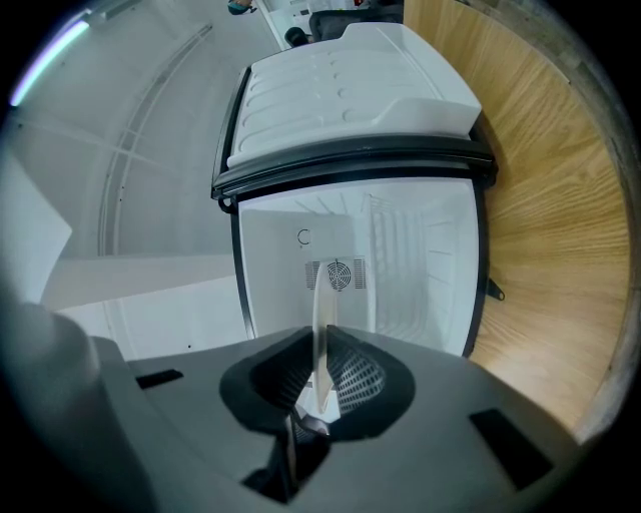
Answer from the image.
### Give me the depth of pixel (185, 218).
1.816 m

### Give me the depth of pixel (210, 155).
2.074 m

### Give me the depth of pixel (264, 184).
0.209 m

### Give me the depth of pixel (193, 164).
1.795 m

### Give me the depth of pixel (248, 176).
0.194 m

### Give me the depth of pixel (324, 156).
0.170 m

